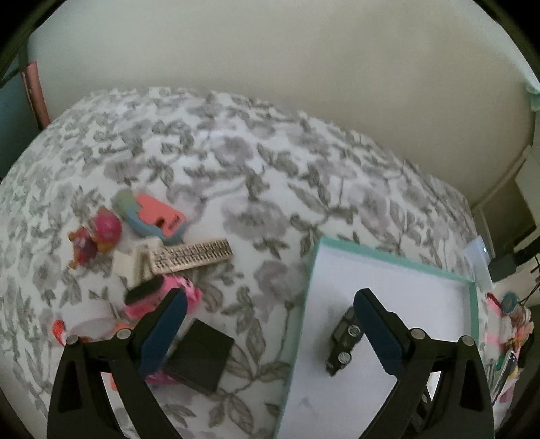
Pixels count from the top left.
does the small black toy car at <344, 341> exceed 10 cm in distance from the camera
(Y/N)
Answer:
Y
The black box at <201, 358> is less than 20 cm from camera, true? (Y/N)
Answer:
Y
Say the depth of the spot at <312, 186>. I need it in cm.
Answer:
26.8 cm
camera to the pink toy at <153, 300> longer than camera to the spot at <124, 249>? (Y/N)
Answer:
N
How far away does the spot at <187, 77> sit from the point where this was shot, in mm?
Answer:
389 mm
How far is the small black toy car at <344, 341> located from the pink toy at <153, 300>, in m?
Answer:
0.157 m
